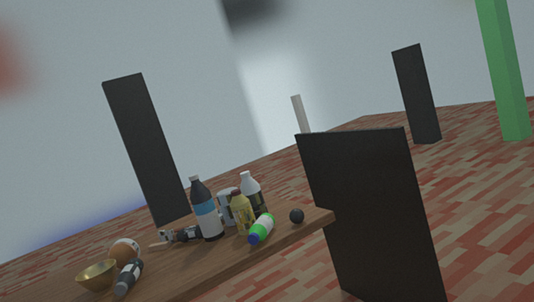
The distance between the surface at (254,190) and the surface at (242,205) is 2.7 in.
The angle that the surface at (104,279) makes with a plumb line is 26°.
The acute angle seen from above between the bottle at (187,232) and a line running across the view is 8°.
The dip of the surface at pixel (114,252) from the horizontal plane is 90°.
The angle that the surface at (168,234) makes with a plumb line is 1°.
